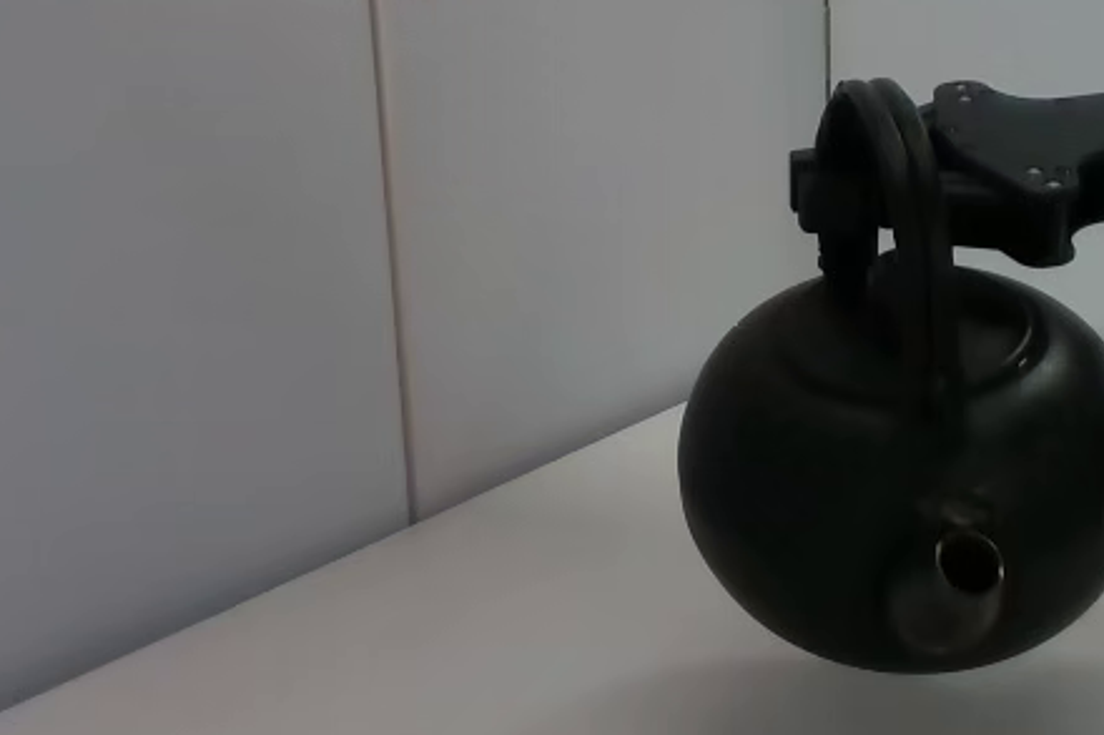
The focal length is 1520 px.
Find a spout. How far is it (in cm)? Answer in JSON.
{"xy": [947, 598], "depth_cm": 36.0}
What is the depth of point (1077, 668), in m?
0.491
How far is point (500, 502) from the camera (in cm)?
67.3
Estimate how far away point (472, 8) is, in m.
0.665
